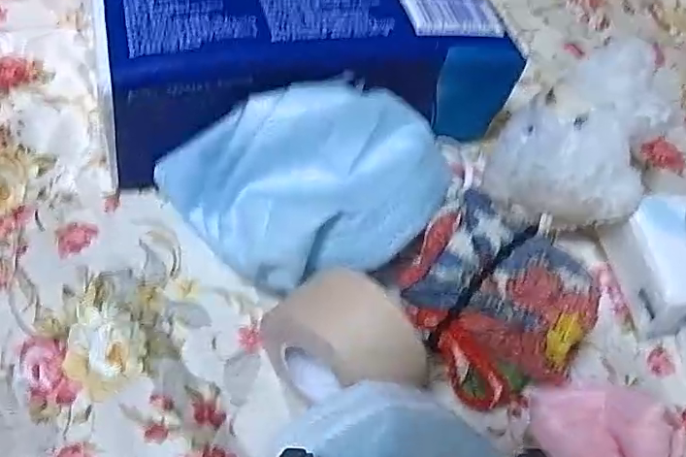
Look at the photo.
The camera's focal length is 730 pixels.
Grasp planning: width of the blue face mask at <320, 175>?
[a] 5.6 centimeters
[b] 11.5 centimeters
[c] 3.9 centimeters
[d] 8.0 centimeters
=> d
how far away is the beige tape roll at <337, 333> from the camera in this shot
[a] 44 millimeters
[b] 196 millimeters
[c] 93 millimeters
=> b
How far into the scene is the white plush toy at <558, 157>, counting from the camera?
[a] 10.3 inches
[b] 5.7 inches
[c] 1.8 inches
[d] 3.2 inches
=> a
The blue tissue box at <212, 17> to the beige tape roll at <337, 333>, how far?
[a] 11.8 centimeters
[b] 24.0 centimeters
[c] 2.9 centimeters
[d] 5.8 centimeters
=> a
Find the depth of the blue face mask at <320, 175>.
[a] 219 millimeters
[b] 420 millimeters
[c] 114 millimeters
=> a
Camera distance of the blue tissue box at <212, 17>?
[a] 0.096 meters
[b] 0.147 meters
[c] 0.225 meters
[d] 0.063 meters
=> c
